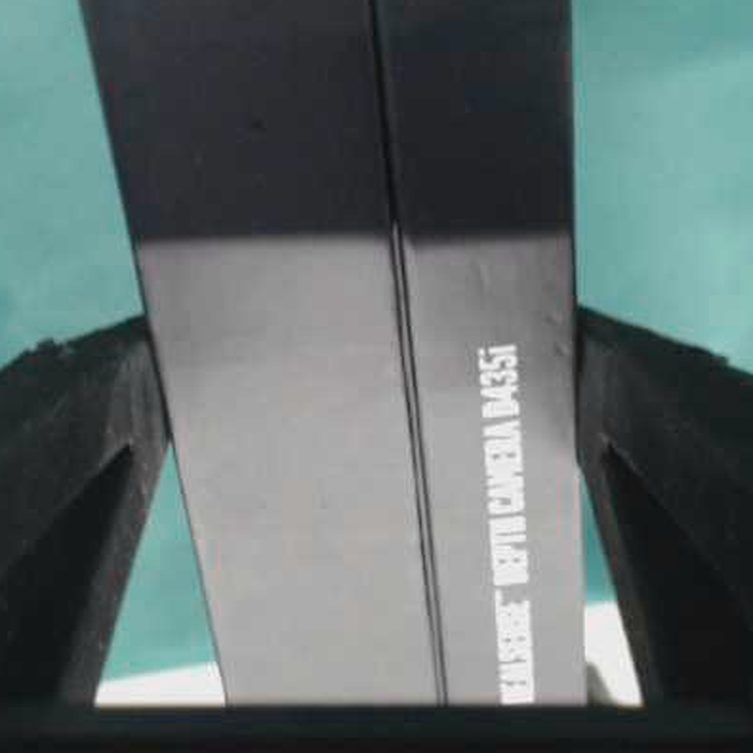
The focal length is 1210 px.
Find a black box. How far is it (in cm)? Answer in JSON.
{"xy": [328, 20], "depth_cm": 13.4}
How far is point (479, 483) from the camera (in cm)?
16.3
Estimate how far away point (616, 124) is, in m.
0.33
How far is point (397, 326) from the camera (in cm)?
15.2
